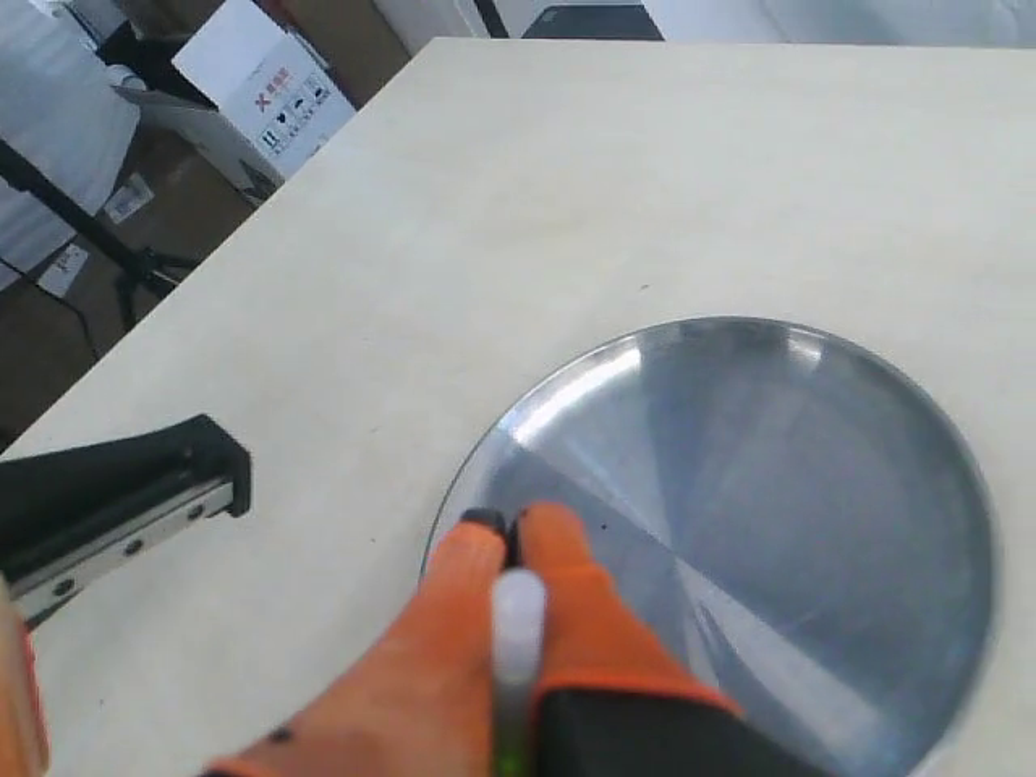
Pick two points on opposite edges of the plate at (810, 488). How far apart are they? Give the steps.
Physical span ≈ 23.8 cm
Edges: (536, 389), (986, 638)
Span in pixels = sqrt((986 - 536)^2 + (638 - 389)^2) = 514 px
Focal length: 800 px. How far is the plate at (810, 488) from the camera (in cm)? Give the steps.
Depth = focal length * physical span / span in pixels = 800 * 23.8 / 514 = 37.0 cm
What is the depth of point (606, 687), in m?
0.073
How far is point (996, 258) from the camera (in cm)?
38.3
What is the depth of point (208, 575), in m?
0.512
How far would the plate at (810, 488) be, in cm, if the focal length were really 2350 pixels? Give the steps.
Depth = focal length * physical span / span in pixels = 2350 * 23.8 / 514 = 108.8 cm
